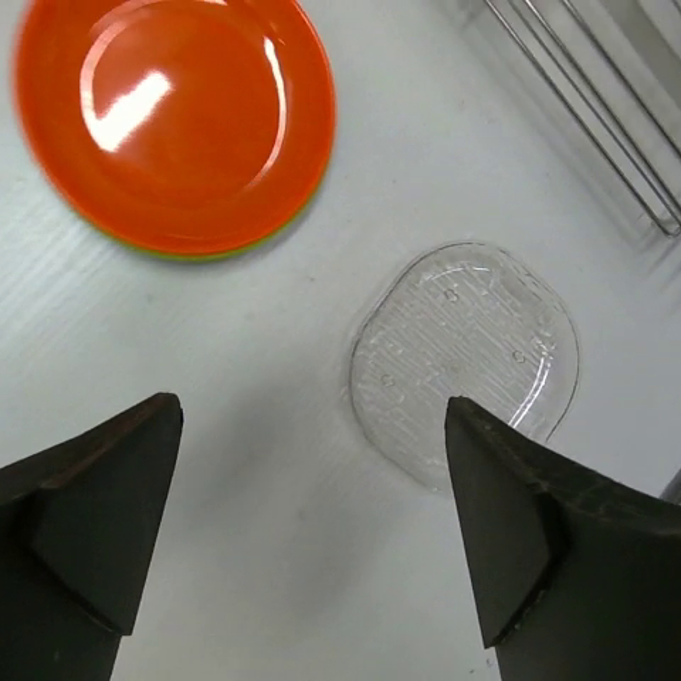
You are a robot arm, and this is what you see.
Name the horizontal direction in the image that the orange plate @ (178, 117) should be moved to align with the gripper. Right
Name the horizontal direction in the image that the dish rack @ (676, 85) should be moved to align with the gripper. Left
